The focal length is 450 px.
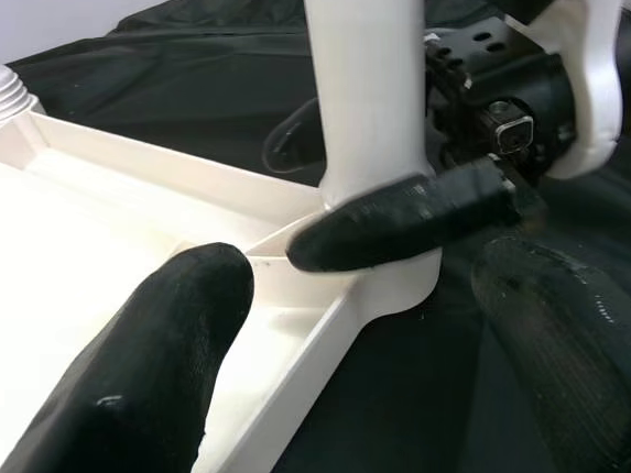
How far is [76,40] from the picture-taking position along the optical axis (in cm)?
54.4

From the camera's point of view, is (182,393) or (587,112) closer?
(182,393)

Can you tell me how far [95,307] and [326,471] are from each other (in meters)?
0.145

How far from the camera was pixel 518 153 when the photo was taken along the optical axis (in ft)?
0.455

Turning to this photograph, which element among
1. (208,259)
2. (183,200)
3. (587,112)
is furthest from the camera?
(183,200)

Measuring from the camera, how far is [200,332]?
74 mm

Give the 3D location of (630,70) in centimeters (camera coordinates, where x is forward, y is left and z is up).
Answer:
(14.1, -10.3, 5.4)

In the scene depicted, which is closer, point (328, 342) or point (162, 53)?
point (328, 342)

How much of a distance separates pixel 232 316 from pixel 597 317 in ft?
0.209

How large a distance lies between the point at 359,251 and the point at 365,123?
0.042 meters

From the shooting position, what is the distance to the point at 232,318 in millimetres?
91

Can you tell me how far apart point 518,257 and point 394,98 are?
2.89 inches

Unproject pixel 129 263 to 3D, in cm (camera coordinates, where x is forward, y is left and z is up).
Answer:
(24.9, 10.3, -1.5)

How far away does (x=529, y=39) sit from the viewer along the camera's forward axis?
5.51 inches

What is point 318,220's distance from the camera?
0.146 m

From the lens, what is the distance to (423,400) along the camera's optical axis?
6.84 inches

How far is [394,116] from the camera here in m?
0.142

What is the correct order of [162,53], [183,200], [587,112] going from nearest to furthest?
[587,112], [183,200], [162,53]

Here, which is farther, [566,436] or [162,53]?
[162,53]

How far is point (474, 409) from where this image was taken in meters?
0.167

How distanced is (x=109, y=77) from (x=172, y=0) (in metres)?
0.241

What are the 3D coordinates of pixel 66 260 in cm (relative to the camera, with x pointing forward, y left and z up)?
(26.0, 14.3, -1.4)

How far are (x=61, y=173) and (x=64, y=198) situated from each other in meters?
0.030
